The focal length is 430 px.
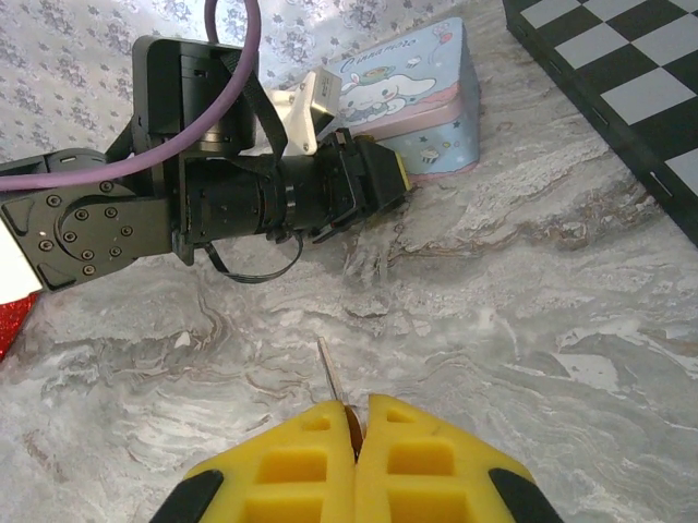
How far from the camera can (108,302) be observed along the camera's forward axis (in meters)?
0.546

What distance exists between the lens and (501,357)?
273 millimetres

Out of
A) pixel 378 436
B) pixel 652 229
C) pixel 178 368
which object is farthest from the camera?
pixel 178 368

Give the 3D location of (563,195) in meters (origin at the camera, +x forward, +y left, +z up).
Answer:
(0.318, -0.160, 0.050)

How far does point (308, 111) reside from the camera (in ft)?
1.074

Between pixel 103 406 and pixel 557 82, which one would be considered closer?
pixel 557 82

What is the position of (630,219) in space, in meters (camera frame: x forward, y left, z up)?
(0.283, -0.188, 0.029)

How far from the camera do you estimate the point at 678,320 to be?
9.36 inches

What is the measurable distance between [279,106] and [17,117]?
67.4cm

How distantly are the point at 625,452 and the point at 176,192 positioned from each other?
0.927 ft

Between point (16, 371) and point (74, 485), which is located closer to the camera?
point (74, 485)

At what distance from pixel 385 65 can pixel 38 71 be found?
621 millimetres

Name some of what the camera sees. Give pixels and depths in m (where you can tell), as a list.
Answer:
- black-and-white checkerboard (622,76): 0.302 m
- pale blue cartoon tin (420,82): 0.356 m
- key (331,376)

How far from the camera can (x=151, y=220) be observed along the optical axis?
0.237 m

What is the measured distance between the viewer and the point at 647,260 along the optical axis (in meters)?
0.263

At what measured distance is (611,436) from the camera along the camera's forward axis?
22.3 centimetres

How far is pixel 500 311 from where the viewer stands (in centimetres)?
29.2

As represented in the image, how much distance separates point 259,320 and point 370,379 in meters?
0.137
